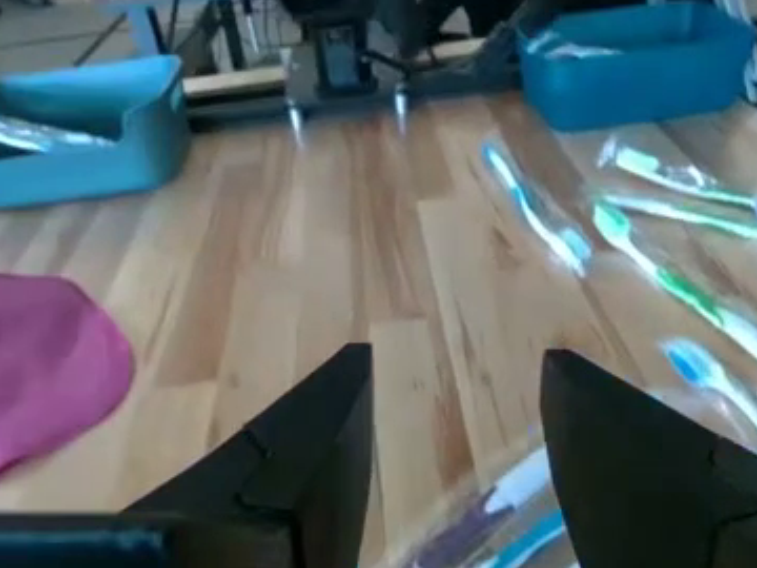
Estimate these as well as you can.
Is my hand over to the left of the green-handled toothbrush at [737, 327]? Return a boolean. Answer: true
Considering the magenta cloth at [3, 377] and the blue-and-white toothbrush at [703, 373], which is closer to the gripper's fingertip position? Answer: blue-and-white toothbrush
